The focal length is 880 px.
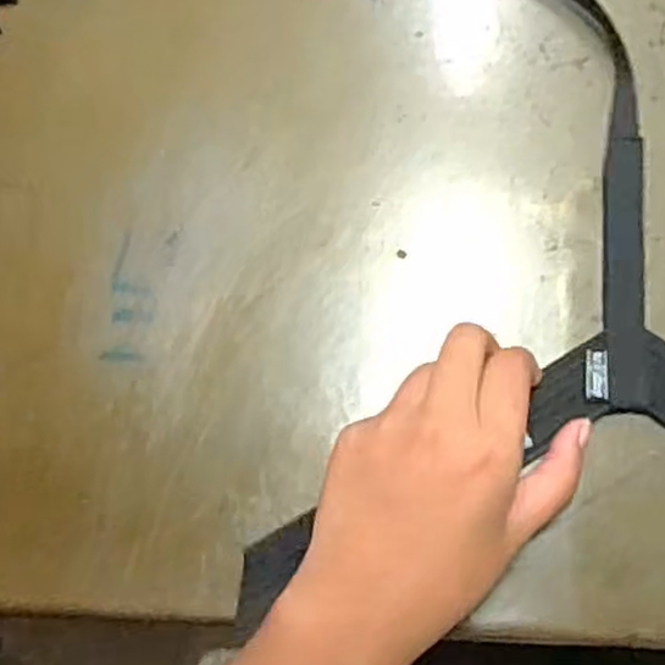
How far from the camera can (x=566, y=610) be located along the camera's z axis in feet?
1.129

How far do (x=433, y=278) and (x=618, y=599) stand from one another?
15.5 cm

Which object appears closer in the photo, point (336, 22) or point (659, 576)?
point (659, 576)

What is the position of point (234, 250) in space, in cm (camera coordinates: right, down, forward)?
(-4.1, -3.5, 39.4)

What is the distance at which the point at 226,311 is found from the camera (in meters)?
0.390

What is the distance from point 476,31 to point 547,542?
230 mm

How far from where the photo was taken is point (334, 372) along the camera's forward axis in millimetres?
379

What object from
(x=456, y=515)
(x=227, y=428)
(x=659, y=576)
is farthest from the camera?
(x=227, y=428)

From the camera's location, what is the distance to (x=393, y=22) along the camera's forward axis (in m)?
0.411

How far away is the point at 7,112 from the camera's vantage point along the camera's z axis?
416 mm

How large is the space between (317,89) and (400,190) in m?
0.060

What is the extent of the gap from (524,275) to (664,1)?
0.148 meters

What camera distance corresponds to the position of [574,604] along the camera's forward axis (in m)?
0.344

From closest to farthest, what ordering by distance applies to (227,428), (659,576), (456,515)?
(456,515), (659,576), (227,428)

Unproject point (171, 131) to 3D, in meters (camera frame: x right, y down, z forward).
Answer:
(-0.069, -0.088, 0.410)

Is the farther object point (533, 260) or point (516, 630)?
point (533, 260)

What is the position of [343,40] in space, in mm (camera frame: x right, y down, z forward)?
(6, -131, 412)

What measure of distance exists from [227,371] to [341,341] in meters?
0.050

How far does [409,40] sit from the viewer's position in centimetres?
40.9

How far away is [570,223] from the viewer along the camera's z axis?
38.3 centimetres

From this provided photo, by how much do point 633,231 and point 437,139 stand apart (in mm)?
96

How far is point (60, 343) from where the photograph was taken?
396mm
